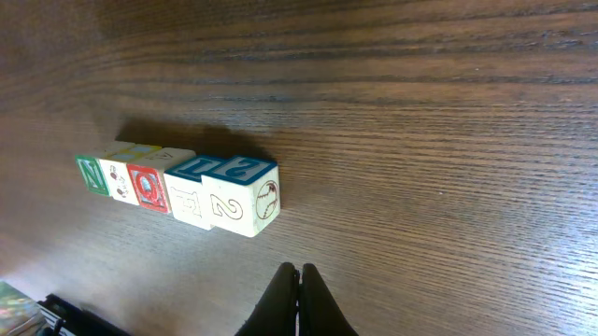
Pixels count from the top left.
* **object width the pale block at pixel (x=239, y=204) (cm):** 4
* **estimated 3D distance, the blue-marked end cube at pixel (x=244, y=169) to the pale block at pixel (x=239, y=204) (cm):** 2
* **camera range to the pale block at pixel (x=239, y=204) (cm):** 15
